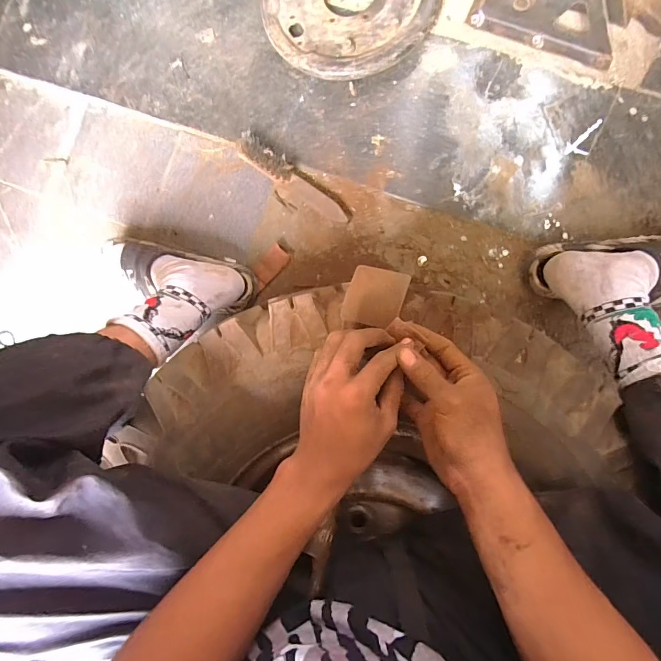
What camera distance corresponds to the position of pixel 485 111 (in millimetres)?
641

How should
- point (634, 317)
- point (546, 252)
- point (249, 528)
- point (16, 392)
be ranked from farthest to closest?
point (546, 252) → point (634, 317) → point (16, 392) → point (249, 528)

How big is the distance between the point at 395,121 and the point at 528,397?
0.486m

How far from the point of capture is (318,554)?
1.221 ft

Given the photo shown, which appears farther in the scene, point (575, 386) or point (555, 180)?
point (555, 180)

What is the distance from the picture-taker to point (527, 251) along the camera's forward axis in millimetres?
635

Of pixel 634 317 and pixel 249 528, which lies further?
pixel 634 317

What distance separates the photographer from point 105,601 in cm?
35.5

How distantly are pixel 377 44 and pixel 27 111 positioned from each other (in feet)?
2.043

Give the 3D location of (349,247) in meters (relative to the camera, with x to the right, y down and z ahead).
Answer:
(0.032, -0.141, 0.666)

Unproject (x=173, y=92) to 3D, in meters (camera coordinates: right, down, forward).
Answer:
(-0.271, -0.410, 0.675)

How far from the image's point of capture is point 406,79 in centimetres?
65.1

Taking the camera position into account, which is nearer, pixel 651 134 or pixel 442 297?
pixel 442 297

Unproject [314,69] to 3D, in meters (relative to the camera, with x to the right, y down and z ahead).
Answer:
(-0.027, -0.420, 0.630)

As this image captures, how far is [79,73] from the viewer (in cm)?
68.2

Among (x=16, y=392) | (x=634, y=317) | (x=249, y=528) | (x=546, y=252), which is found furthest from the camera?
(x=546, y=252)

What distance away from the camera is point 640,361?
0.458 meters

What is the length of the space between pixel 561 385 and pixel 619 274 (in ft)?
0.619

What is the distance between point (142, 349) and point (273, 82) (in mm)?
498

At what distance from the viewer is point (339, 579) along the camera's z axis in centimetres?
40.1

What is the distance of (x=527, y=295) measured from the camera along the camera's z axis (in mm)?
637

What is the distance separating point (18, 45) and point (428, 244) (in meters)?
0.793

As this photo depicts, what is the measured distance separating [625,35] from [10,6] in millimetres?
1022
